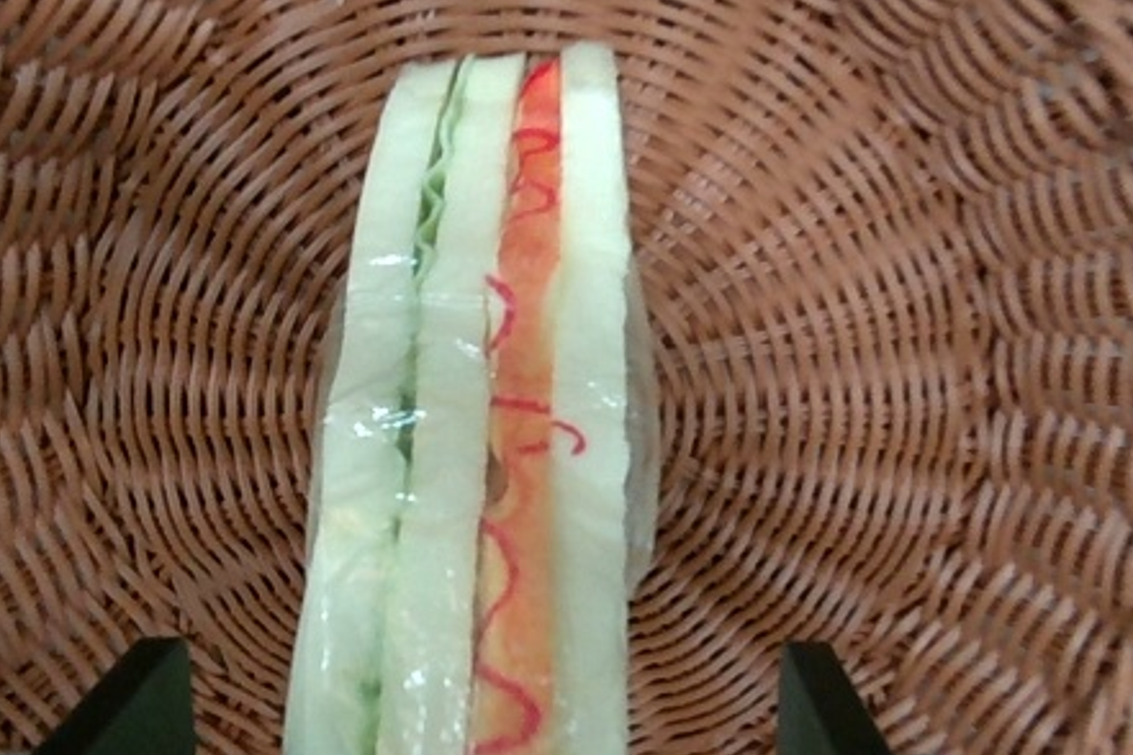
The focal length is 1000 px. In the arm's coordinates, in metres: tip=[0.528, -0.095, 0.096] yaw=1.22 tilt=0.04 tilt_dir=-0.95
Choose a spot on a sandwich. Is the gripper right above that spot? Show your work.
Sandwich: at (479, 527)
Going straight down, the gripper lands at: (493, 655)
Error right in the picture ≈ -0.001 m
Error up in the picture ≈ 0.026 m
Picture right, in the arm's axes = (cos(yaw), sin(yaw)) = (cos(1.22), sin(1.22)) = (0.344, 0.939)
Picture up, in the arm's axes = (-sin(yaw), cos(yaw)) = (-0.939, 0.344)
Move = error right × picture right + error up × picture up = -0.001 × (0.344, 0.939) + 0.026 × (-0.939, 0.344) = (-0.025, 0.008) m
New position = tip + move = (0.528, -0.095) + (-0.025, 0.008) = (0.503, -0.087) m
Distance to move = √((-0.025)² + 0.008²) = 0.026 m
Lined up (within 0.02 m)? 0.026 ≥ 0.02, so no
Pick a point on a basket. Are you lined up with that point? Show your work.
Basket: at (974, 222)
Going straight down, the gripper lands at: (493, 655)
Error right in the picture ≈ 0.104 m
Error up in the picture ≈ 0.062 m
Picture right, in the arm's axes = (cos(yaw), sin(yaw)) = (cos(1.22), sin(1.22)) = (0.344, 0.939)
Picture up, in the arm's axes = (-sin(yaw), cos(yaw)) = (-0.939, 0.344)
Move = error right × picture right + error up × picture up = 0.104 × (0.344, 0.939) + 0.062 × (-0.939, 0.344) = (-0.022, 0.119) m
New position = tip + move = (0.528, -0.095) + (-0.022, 0.119) = (0.506, 0.024) m
Distance to move = √((-0.022)² + 0.119²) = 0.121 m
Lined up (within 0.02 m)? 0.121 ≥ 0.02, so no
